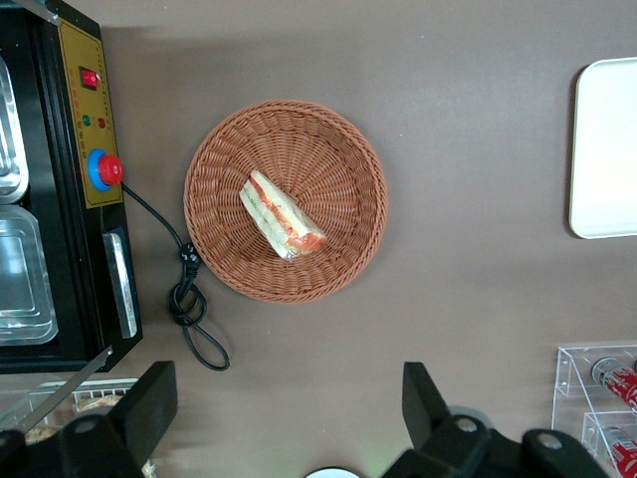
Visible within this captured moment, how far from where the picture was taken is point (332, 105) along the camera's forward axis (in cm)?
58.0

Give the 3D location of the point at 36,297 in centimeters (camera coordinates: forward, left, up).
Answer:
(53.5, 39.7, -7.4)

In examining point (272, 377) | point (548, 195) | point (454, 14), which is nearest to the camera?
point (454, 14)

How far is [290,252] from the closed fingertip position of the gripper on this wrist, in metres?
0.335

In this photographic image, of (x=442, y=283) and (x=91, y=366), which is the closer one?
(x=91, y=366)

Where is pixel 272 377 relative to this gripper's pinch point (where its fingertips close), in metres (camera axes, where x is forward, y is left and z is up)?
(0.509, 0.073, -0.181)

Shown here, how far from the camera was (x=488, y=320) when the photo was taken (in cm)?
64.9

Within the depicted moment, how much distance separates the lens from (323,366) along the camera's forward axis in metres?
0.667

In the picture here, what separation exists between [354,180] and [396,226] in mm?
103

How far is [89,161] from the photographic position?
0.505m

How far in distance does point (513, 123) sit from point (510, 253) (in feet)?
0.666

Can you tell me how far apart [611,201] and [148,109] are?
2.403 feet

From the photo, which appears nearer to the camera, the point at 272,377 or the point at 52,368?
the point at 52,368

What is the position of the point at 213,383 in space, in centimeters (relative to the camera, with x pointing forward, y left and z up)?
(67.4, 18.9, -24.5)

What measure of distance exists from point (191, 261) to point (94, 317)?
0.497ft

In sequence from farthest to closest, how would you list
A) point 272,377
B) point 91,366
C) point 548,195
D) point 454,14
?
point 272,377 → point 548,195 → point 454,14 → point 91,366

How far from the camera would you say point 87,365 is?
0.505 meters

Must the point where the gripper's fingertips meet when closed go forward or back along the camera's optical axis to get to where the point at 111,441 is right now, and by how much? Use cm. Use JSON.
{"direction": "back", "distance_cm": 6.5}

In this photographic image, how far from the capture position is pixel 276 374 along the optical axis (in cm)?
67.1

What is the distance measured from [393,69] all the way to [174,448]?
0.747 meters

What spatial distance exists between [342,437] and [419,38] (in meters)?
0.673

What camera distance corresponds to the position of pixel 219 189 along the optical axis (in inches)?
23.23

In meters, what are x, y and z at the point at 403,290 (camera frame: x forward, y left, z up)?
(0.639, -0.136, -0.076)

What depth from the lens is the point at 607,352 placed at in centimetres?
65.9

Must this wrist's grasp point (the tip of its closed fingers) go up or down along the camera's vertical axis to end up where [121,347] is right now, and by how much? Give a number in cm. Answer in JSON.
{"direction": "down", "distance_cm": 10.4}

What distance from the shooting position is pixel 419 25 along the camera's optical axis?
557 millimetres

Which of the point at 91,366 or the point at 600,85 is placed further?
the point at 600,85
